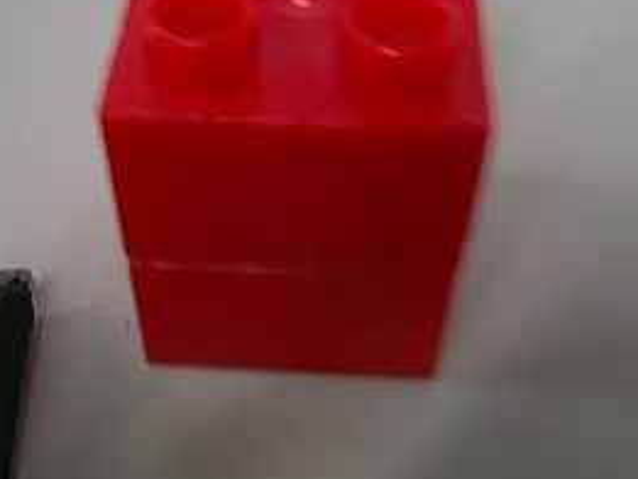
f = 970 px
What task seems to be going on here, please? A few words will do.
Perhaps handling or stacking toy bricks
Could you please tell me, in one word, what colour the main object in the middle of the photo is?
Red
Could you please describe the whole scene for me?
Two red toy bricks are stacked one on top of the other, seen close up with round studs on the top. Behind them is a plain pale grey or white surface, and part of a dark object shows at the left edge. The picture is somewhat blurry.
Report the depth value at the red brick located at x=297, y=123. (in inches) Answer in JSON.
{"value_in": 3.0}
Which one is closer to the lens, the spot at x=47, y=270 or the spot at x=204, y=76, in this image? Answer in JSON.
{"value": "spot at x=204, y=76"}
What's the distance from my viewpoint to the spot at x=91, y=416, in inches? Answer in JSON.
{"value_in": 3.9}
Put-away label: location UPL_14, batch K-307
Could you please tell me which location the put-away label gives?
The label gives the location as UPL_14.
